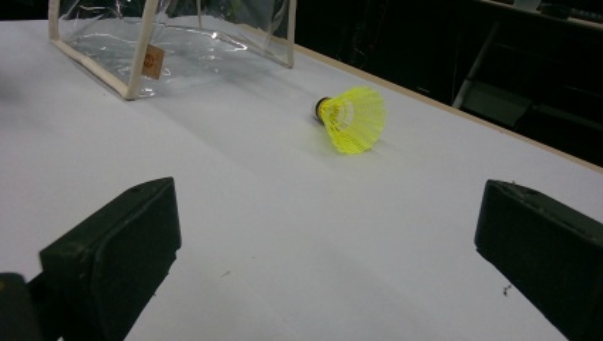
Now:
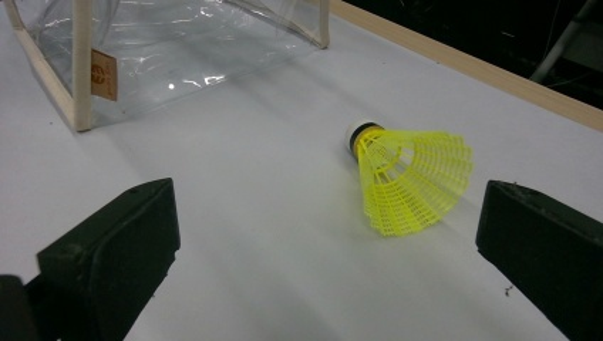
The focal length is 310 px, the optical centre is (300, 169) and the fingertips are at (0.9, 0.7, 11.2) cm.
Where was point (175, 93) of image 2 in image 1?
[191, 83]
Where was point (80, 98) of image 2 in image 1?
[135, 75]
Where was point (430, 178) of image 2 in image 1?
[364, 125]
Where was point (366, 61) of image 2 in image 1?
[319, 77]
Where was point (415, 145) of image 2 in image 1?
[354, 105]
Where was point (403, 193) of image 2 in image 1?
[348, 136]
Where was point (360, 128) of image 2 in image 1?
[321, 99]
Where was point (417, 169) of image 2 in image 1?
[356, 122]
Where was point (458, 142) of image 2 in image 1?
[376, 96]
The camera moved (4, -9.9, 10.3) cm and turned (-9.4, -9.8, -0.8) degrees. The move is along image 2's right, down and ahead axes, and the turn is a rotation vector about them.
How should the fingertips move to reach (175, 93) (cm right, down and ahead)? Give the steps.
Same point in image 1: (191, 83)
Lens distortion: small
With the camera's turn undone = (191, 83) rotated by (9.4, 9.8, 0.8) degrees = (245, 29)
Shift in x = 245 - 175 = 70 px
Pixels from centre = 245 - 300 = -55 px
Depth = (focal length × move right - pixels from centre × move ahead) / shift = (310 × 4 - (-55) × 10.3) / 70 = (1240 - (-566.5)) / 70 = 1806.5 / 70 = 25.8 cm
Right of the camera ≈ -10.5 cm
Down from the camera ≈ -6.5 cm
From the fingertips = (right, down, depth) - fingertips = (-10.5, -6.5, 25.8) - (0.9, 0.7, 11.2) = (-11.4, -7.2, 14.6) cm
Would closing now pinch that exact spot? no
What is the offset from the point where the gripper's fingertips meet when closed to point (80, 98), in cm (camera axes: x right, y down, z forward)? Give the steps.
Same point in image 1: (135, 75)
Lens distortion: small
With the camera's turn undone = (135, 75) rotated by (9.4, 9.8, 0.8) degrees = (192, 23)
Shift in x = 192 - 80 = 112 px
Pixels from centre = 192 - 300 = -108 px
Depth = (focal length × move right - pixels from centre × move ahead) / shift = (310 × 4 - (-108) × 10.3) / 112 = (1240 - (-1112.4)) / 112 = 2352.4 / 112 = 21.0 cm
Right of the camera ≈ -15.1 cm
Down from the camera ≈ -4.9 cm
From the fingertips = (right, down, depth) - fingertips = (-15.1, -4.9, 21.0) - (0.9, 0.7, 11.2) = (-16.0, -5.6, 9.8) cm
Would closing now pinch that exact spot? no
